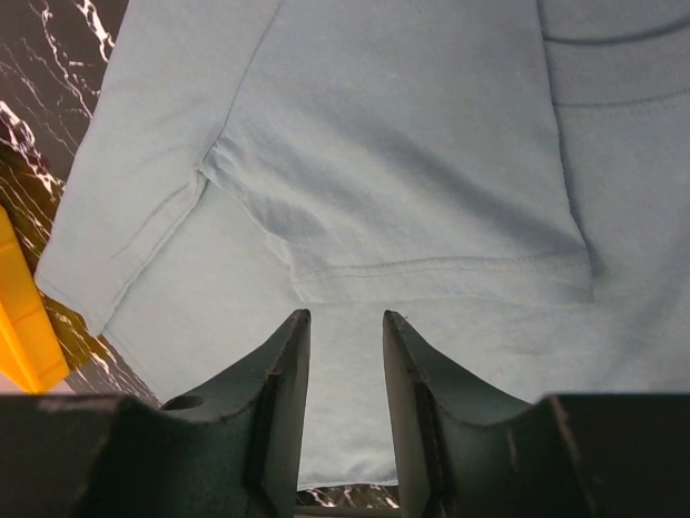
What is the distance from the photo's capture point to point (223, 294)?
0.372 metres

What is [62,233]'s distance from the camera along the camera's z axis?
1.570ft

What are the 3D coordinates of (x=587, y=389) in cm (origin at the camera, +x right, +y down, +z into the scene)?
(13.3, 7.1, 23.5)

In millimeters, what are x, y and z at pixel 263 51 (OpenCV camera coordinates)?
(-44, -111, 233)

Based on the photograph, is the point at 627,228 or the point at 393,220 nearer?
the point at 627,228

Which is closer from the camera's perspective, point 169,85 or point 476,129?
point 476,129

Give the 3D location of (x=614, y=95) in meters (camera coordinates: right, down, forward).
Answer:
(0.101, -0.061, 0.160)

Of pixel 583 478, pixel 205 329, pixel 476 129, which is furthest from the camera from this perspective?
pixel 205 329

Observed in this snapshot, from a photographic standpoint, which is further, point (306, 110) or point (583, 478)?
point (306, 110)

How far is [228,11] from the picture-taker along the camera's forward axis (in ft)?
0.759

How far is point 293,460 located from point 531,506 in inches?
3.15

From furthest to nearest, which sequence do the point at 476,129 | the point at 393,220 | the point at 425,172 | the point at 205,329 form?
the point at 205,329 > the point at 393,220 > the point at 425,172 > the point at 476,129

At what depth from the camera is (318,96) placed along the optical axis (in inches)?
9.00

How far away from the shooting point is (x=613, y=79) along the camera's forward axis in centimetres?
15.8

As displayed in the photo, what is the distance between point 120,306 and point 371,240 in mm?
372

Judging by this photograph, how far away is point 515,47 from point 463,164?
5.4 centimetres

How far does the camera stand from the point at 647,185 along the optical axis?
17.3 cm

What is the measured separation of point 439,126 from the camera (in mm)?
202

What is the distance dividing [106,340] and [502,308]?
1.776 ft

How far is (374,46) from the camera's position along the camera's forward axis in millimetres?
200

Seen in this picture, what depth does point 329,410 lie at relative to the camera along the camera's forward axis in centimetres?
38.0

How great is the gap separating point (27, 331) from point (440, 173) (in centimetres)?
67.0

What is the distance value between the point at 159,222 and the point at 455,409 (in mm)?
354
